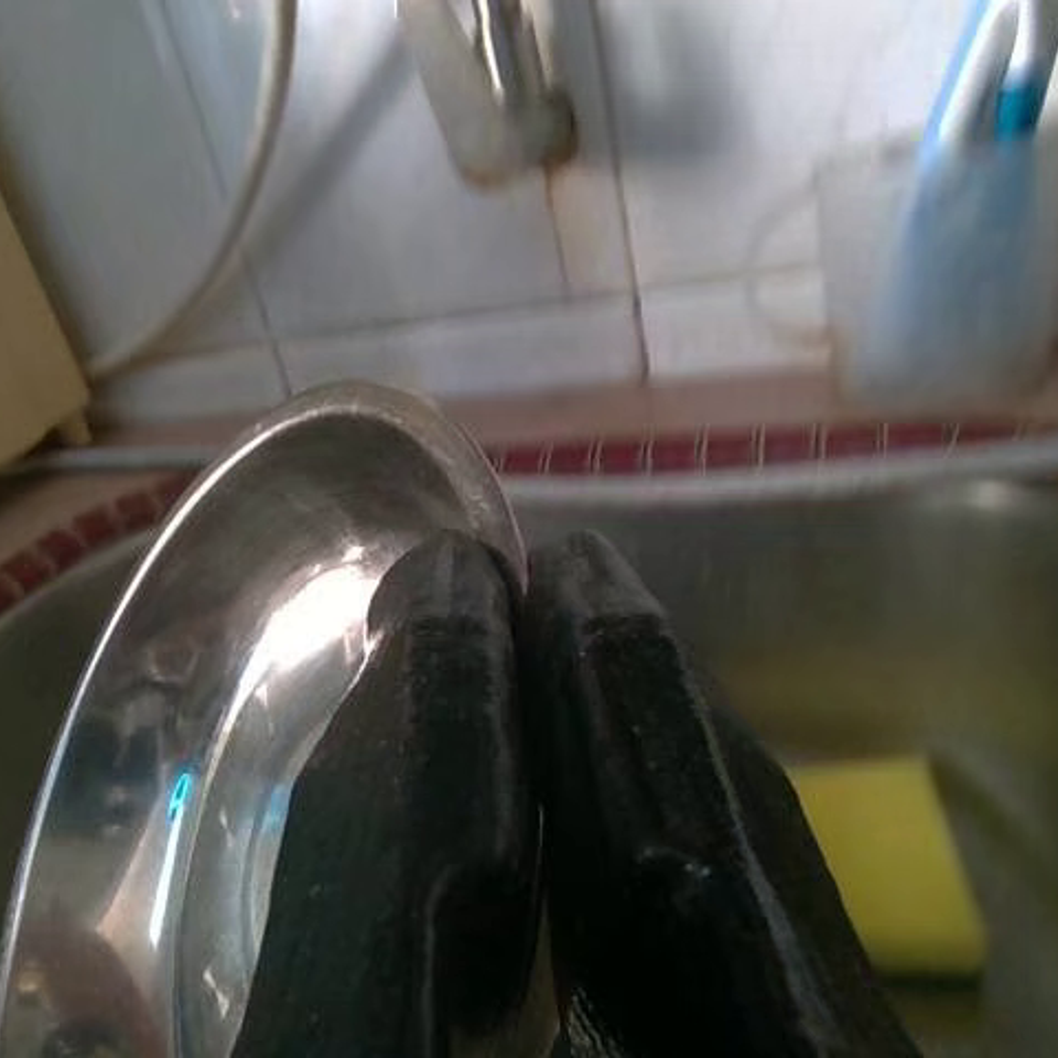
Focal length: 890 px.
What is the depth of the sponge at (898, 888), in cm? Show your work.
True size: about 6.8 cm
Opposite edges: (856, 764), (928, 973)
Apparent size = sqrt((928 - 856)^2 + (973 - 764)^2) = 221 px
Depth = focal length * true size / apparent size = 890 * 6.8 / 221 = 27.4 cm
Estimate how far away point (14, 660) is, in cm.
35.0
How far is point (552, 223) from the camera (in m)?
0.362
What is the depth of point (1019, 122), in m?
0.235
